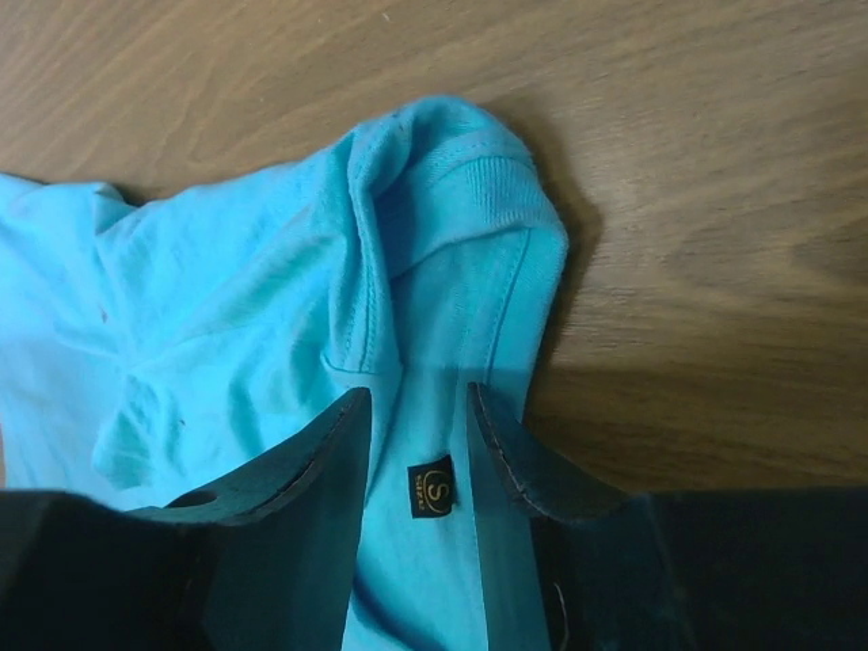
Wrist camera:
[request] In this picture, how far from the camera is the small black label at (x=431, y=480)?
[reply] 16.2cm.
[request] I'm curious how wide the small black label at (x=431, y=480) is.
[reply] 1.4cm.
